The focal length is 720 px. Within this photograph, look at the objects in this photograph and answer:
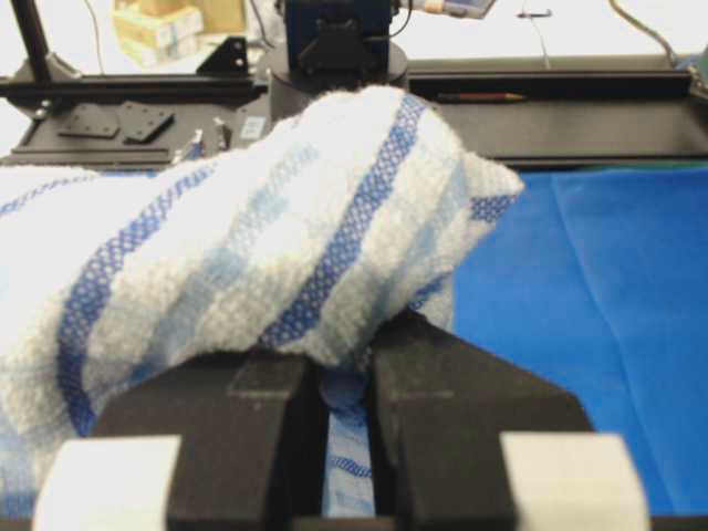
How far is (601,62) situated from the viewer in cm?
89.2

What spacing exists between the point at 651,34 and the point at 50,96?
749 mm

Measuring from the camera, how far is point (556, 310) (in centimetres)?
51.7

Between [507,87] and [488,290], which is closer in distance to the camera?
[488,290]

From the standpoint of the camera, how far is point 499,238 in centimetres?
58.0

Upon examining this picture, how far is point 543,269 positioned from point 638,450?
0.541ft

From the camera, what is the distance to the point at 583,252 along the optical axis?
56.4 cm

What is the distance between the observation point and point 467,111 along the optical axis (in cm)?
74.2

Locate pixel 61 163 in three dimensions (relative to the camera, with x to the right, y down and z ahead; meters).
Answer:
(-0.271, -0.107, 0.675)

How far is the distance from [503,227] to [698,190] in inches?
6.99

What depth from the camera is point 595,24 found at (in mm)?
980

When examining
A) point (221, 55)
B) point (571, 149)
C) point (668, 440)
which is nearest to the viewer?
point (668, 440)

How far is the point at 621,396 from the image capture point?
0.460m

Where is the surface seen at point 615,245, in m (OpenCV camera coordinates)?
(0.211, -0.025, 0.569)

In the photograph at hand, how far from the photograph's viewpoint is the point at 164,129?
0.721 metres

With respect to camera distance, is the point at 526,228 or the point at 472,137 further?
the point at 472,137

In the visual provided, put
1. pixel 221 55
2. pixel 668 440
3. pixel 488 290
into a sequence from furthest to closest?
pixel 221 55 > pixel 488 290 > pixel 668 440

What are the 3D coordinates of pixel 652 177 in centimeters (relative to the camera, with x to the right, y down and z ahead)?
(26.3, -8.7, 62.6)

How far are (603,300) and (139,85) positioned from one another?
52.5 cm

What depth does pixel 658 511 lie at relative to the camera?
1.320 feet

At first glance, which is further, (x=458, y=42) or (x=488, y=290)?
(x=458, y=42)

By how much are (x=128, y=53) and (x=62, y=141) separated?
10.01 inches

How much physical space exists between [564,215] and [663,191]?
93 mm
